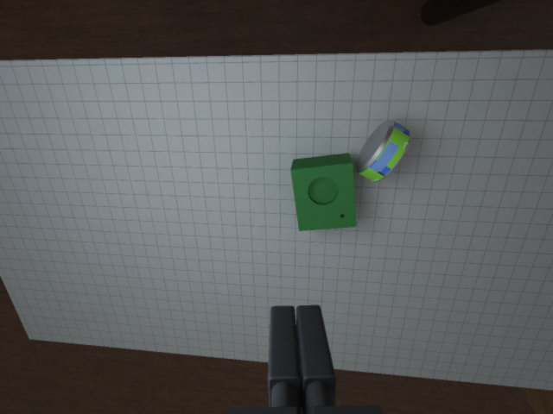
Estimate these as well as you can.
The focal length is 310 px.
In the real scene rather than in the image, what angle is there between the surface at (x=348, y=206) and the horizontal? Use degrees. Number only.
0
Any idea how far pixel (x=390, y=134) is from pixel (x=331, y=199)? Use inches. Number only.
5.0
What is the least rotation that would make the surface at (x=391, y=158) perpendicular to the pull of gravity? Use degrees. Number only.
5
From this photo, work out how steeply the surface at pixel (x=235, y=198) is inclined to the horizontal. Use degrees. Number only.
0
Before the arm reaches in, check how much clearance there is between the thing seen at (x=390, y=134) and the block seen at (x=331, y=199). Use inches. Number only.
0.2
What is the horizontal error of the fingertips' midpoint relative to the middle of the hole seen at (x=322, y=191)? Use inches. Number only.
2.8
